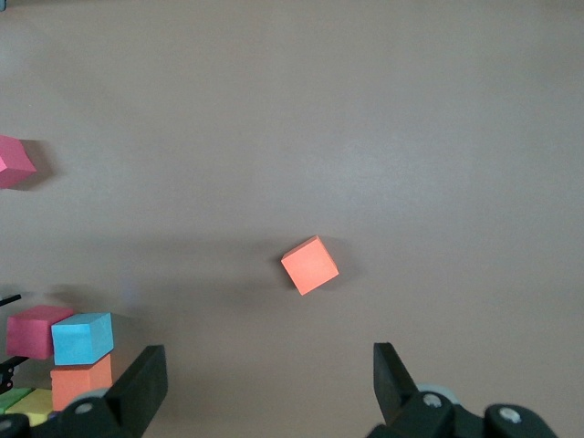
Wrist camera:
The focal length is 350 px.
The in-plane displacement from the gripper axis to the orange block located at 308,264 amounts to 3.5 cm right and 4.2 cm down.
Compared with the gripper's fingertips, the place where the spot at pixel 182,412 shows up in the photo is lower.
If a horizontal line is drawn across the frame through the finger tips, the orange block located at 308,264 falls above it.
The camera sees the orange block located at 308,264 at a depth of 50.4 cm.
